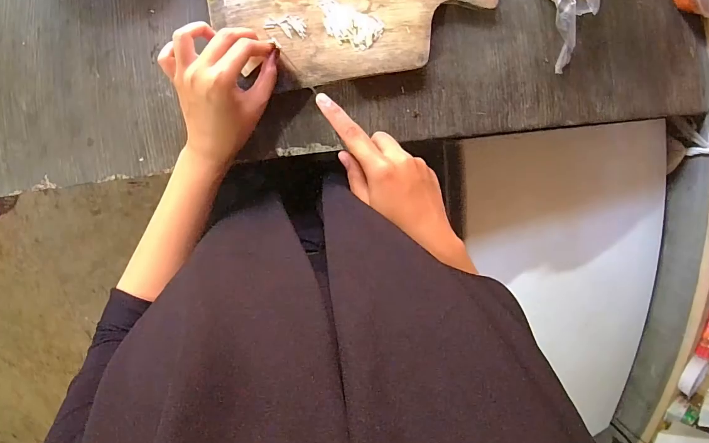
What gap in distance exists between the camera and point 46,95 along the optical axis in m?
0.31

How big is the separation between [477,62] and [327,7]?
0.18m

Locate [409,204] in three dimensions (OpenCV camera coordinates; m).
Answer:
(0.044, -0.013, 0.311)

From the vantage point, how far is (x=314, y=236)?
278mm

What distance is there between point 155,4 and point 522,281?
624 mm

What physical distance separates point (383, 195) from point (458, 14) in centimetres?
23.5

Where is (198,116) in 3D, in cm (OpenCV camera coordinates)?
(-13.0, -8.8, 29.8)

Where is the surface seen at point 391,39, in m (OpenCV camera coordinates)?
(0.042, -0.178, 0.356)

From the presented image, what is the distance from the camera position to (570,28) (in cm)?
39.0

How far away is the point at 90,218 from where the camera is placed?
125.0 centimetres

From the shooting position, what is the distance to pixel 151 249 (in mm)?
325

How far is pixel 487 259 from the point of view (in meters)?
0.57

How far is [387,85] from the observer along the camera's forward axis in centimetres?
38.0

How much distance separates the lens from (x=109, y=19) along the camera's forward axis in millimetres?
302

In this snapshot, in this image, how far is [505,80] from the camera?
0.41 meters
